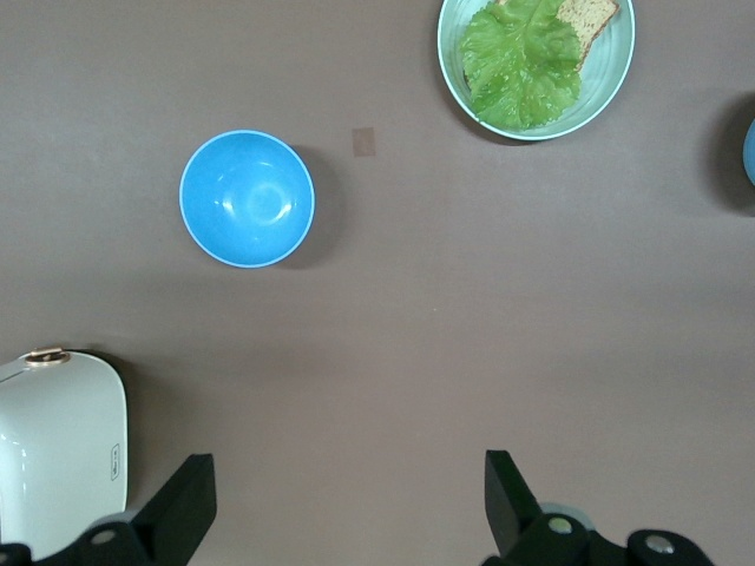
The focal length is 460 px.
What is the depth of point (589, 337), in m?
0.529
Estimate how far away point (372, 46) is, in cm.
48.2
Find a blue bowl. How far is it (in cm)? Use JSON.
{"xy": [245, 198], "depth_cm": 49.9}
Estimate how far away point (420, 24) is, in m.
0.478
